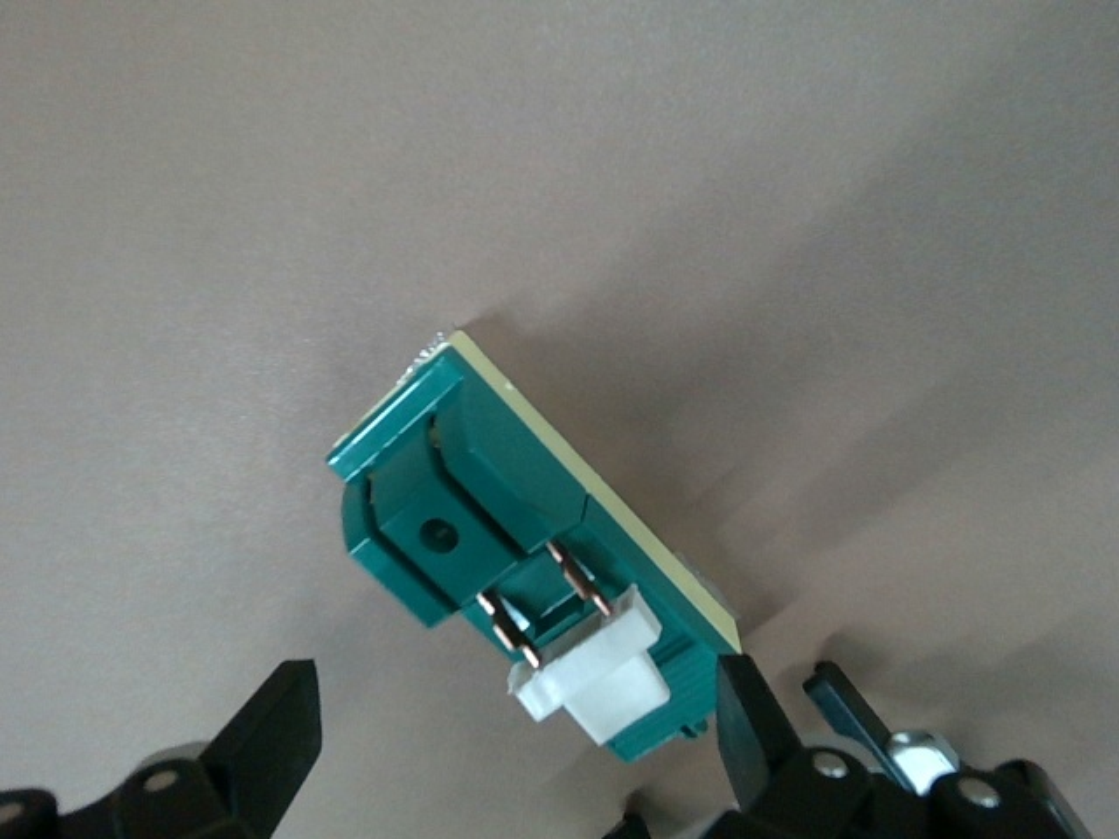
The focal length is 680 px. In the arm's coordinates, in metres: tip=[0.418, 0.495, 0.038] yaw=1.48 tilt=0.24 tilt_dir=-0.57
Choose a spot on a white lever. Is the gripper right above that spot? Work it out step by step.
White lever: pixel (595, 682)
Where the gripper would land: (519, 668)
Gap right in the image: about 0.018 m
Gap up in the image: about -0.002 m
Image right, in the arm's axes = (cos(yaw), sin(yaw)) = (cos(1.48), sin(1.48)) = (0.091, 0.996)
Image up, in the arm's axes = (-sin(yaw), cos(yaw)) = (-0.996, 0.091)
Move = gap right * image right + gap up * image up = 0.018 * (0.091, 0.996) + (-0.002) * (-0.996, 0.091) = (0.004, 0.018) m
New position = tip + move = (0.418, 0.495) + (0.004, 0.018) = (0.422, 0.513) m
Length of the move = sqrt(0.004^2 + 0.018^2) = 0.018 m
Lined up (within 0.02 m)? 0.018 < 0.02, so yes
